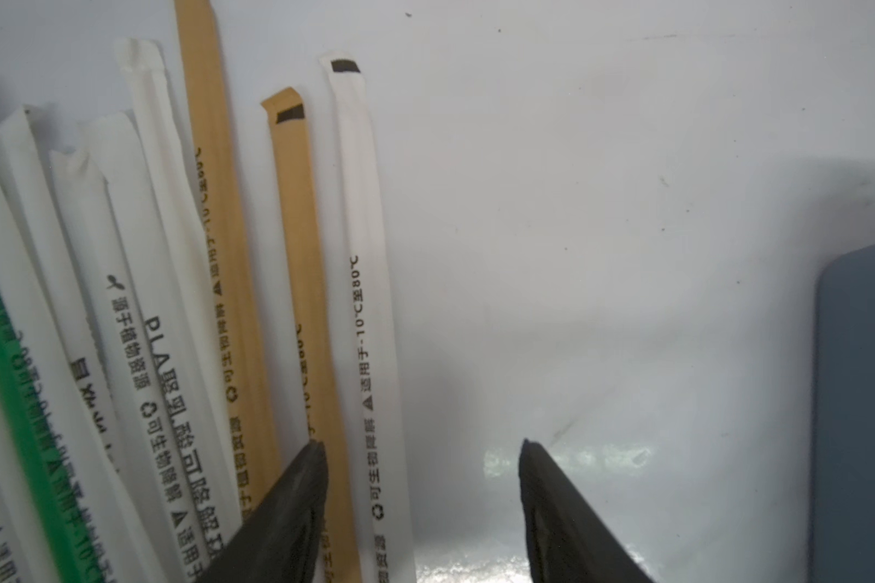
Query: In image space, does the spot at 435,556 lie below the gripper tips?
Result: Yes
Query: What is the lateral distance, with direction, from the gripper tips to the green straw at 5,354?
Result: 11.8 cm left
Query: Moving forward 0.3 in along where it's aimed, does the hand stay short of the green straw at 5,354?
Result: Yes
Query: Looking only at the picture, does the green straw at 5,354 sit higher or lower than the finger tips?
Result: Higher
